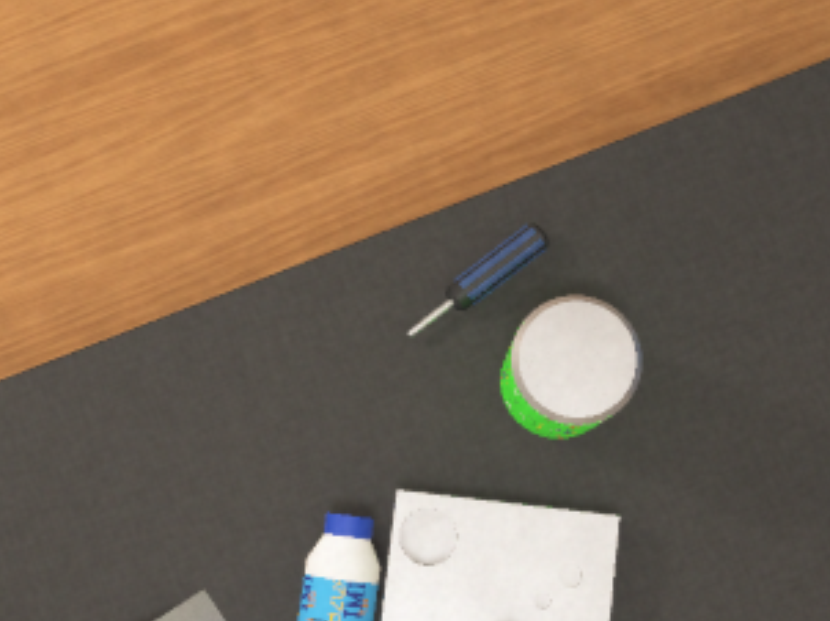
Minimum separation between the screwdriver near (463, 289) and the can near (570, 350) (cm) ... 3
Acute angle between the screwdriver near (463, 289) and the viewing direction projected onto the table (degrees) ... 57
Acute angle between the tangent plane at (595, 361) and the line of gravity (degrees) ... 90
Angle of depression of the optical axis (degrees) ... 80
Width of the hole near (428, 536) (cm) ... 4
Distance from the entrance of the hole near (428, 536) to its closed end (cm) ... 1
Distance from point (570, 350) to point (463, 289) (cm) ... 12
